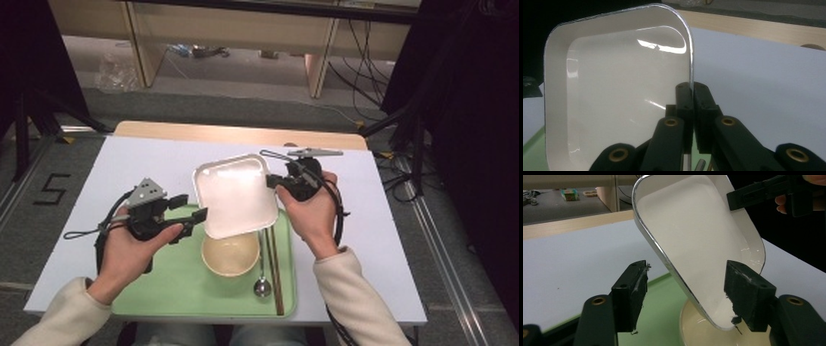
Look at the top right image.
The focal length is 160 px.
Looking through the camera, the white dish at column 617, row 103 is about 160mm away.
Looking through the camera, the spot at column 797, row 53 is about 313mm away.
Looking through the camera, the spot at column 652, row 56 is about 139mm away.
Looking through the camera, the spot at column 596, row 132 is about 168mm away.
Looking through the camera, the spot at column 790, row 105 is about 258mm away.
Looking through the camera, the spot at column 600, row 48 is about 167mm away.
